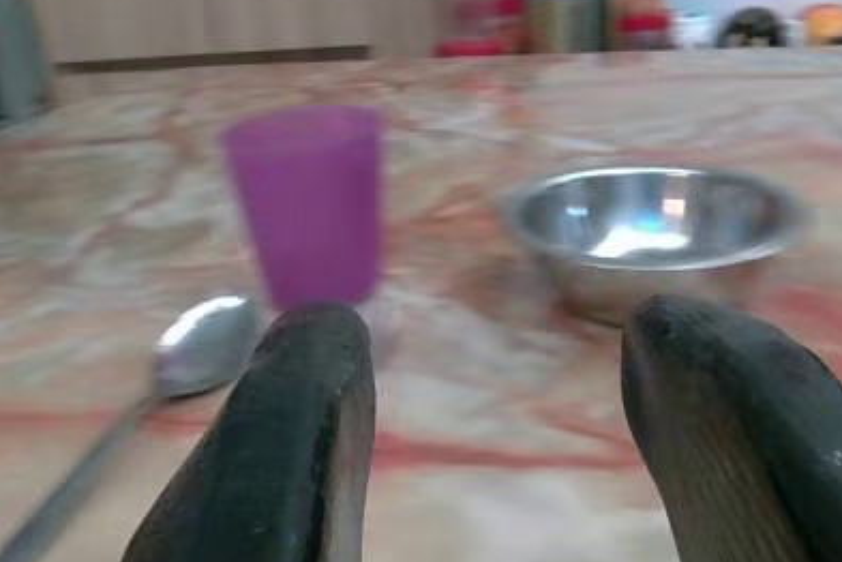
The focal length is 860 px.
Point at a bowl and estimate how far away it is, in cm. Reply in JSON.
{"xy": [626, 234], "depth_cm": 41.2}
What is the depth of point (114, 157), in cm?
73.7
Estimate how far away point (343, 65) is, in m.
1.02
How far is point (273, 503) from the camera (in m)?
0.06
